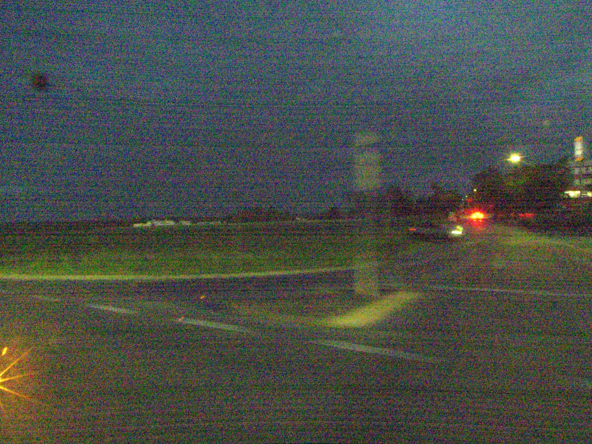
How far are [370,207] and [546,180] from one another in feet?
141

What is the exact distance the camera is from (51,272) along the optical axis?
14.3 meters

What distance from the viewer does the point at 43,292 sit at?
10282 millimetres

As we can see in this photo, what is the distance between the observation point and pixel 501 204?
6665cm

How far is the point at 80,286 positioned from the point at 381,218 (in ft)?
70.0

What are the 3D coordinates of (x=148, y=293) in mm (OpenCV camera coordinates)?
(-3901, 1831, 9805)

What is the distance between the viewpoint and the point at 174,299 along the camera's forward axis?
8820mm

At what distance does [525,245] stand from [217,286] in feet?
75.0

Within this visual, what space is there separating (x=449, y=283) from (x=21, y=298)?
11398 mm

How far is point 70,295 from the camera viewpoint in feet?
31.8

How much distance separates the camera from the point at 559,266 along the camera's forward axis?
44.6 feet

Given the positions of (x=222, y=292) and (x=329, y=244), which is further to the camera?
(x=329, y=244)

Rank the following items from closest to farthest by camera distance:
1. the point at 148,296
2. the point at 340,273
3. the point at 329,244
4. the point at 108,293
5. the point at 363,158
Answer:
the point at 363,158, the point at 148,296, the point at 108,293, the point at 340,273, the point at 329,244

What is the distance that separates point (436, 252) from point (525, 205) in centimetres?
3119

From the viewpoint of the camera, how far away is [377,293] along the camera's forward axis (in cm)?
814

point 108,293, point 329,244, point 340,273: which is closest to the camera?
point 108,293

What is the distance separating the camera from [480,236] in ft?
115

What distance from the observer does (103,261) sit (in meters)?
15.3

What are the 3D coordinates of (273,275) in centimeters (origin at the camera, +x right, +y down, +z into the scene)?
(-83, 195, 1371)

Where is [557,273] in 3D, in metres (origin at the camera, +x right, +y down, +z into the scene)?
(9.02, 1.70, 12.06)

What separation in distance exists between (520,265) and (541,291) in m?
6.61

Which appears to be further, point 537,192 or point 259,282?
point 537,192

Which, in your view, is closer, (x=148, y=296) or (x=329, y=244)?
(x=148, y=296)
